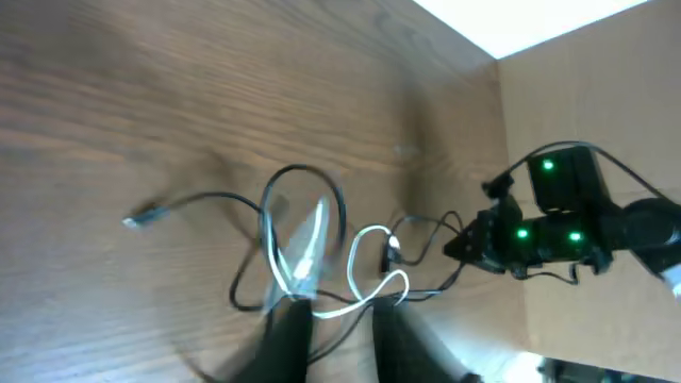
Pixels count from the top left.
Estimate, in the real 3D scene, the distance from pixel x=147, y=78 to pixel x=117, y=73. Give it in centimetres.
They're about 2.4 cm apart.
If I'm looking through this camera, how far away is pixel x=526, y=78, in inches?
Somewhere near 36.1 in.
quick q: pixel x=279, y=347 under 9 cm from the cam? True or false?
true
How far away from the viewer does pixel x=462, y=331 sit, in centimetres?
67.3 cm or so.
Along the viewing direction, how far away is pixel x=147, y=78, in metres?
Its depth is about 0.313 m.
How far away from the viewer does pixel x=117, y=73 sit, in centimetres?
Around 29.5 cm.
